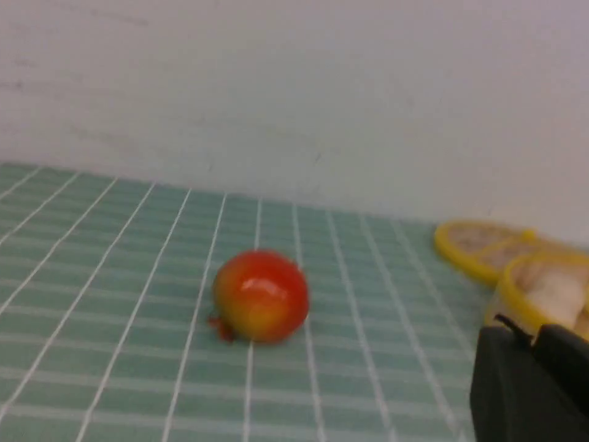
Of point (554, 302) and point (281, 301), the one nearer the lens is point (281, 301).
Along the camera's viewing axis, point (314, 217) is 74.1 centimeters out.
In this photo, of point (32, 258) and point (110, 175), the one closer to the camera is point (32, 258).
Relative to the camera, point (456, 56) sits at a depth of 66.7 centimeters.
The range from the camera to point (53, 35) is 64.0 centimeters.
